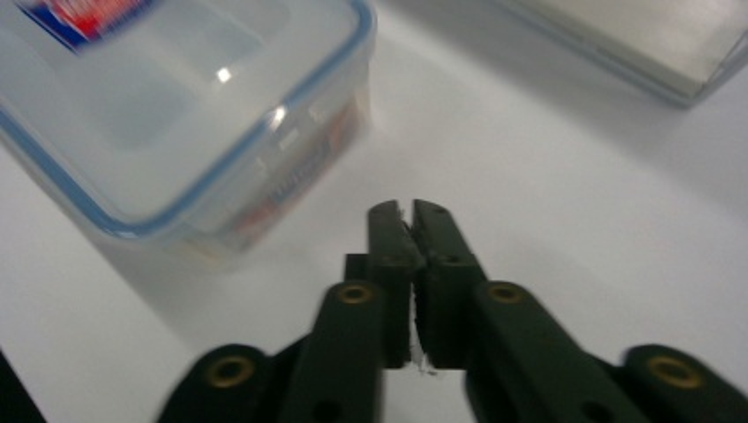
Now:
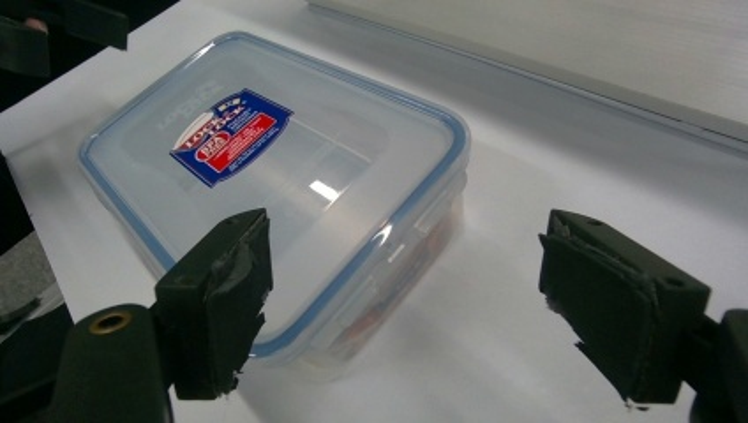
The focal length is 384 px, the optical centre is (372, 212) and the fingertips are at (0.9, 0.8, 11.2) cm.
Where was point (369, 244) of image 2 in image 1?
[260, 127]
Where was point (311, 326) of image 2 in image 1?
[192, 208]
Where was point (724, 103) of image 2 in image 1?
[621, 21]
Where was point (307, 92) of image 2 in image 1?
out of view
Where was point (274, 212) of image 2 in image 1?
[154, 88]
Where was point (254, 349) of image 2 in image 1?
[135, 229]
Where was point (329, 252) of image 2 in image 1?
[216, 133]
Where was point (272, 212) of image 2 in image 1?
[152, 88]
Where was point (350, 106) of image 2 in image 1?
out of view
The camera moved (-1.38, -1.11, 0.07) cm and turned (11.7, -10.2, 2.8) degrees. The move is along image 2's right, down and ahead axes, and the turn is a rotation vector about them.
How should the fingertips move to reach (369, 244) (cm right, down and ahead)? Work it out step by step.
Same point in image 1: (260, 127)
Lens distortion: small
Without the rotation = (260, 127) rotated by (-11.7, 10.2, -2.8) degrees = (331, 212)
Disparity in x = 331 - 369 = -38 px
Pixels from centre = 331 - 372 = -41 px
Depth = (focal length · move right - pixels from centre · move ahead) / disparity = (384 · (-1.38) - (-41) · 0.07) / (-38) = (-529.92 - (-2.87)) / (-38) = -527.05 / (-38) = 13.9 cm
Right of the camera = (x - centre x) · depth / focal length = (369 - 372) · 13.9 / 384 = -0.1 cm
Down from the camera = (y - centre y) · depth / focal length = (244 - 212) · 13.9 / 384 = 1.2 cm
Offset = (right, down, depth) - fingertips = (-0.1, 1.2, 13.9) - (0.9, 0.8, 11.2) = (-1.0, 0.4, 2.7) cm
Between the fingers? no
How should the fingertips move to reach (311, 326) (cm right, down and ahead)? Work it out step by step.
Same point in image 1: (192, 208)
Lens distortion: small
Without the rotation = (192, 208) rotated by (-11.7, 10.2, -2.8) degrees = (269, 292)
Disparity in x = 269 - 311 = -42 px
Pixels from centre = 269 - 372 = -103 px
Depth = (focal length · move right - pixels from centre · move ahead) / disparity = (384 · (-1.38) - (-103) · 0.07) / (-42) = (-529.92 - (-7.21)) / (-42) = -522.71 / (-42) = 12.4 cm
Right of the camera = (x - centre x) · depth / focal length = (311 - 372) · 12.4 / 384 = -2.0 cm
Down from the camera = (y - centre y) · depth / focal length = (326 - 212) · 12.4 / 384 = 3.7 cm
Offset = (right, down, depth) - fingertips = (-2.0, 3.7, 12.4) - (0.9, 0.8, 11.2) = (-2.9, 2.9, 1.2) cm
Between the fingers? no
